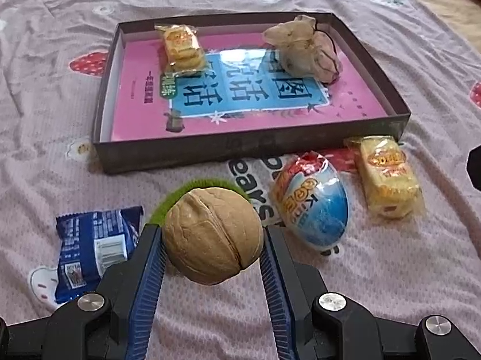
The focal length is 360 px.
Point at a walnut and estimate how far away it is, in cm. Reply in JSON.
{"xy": [213, 235], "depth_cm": 10.3}
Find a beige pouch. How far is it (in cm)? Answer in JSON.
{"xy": [302, 51], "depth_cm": 38.3}
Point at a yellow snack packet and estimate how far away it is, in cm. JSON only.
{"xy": [181, 49], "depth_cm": 39.6}
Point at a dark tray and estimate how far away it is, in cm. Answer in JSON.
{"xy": [164, 152], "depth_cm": 30.2}
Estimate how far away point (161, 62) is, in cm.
42.6
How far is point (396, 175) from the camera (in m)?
0.256
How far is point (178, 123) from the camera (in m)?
0.347
